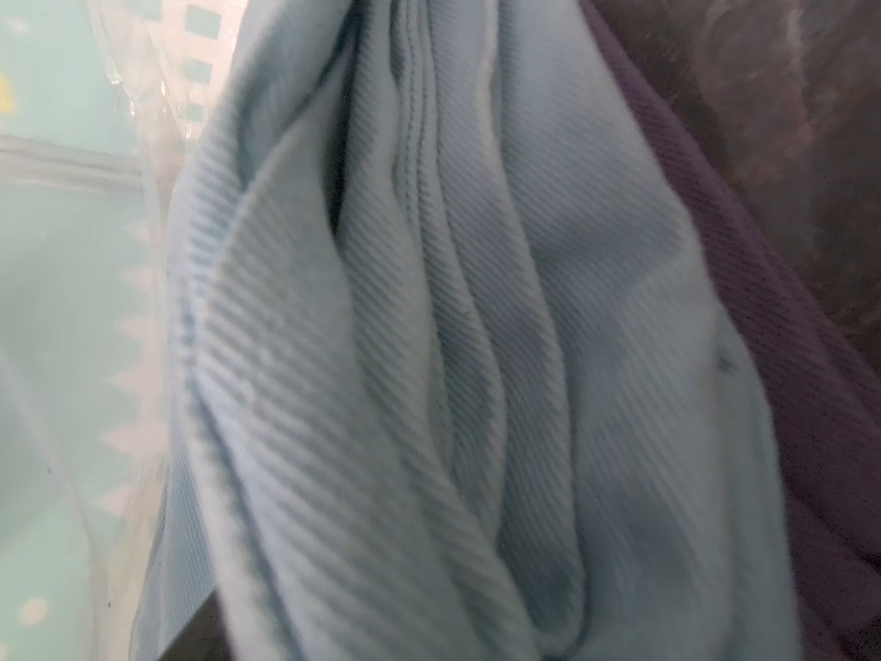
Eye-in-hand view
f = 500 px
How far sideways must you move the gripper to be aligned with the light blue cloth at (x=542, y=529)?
Right by 0.8 in.
